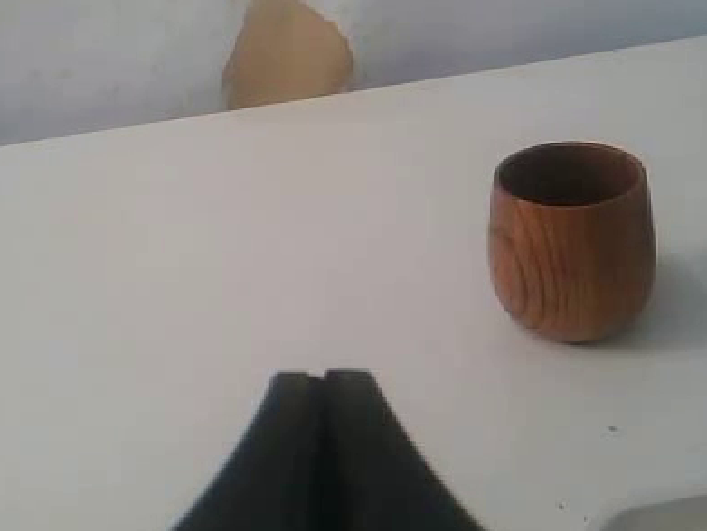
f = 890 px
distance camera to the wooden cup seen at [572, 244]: 15.1 inches
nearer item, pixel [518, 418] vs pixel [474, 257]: pixel [518, 418]
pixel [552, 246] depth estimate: 15.3 inches
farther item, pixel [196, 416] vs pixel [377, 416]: pixel [196, 416]
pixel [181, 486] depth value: 14.9 inches
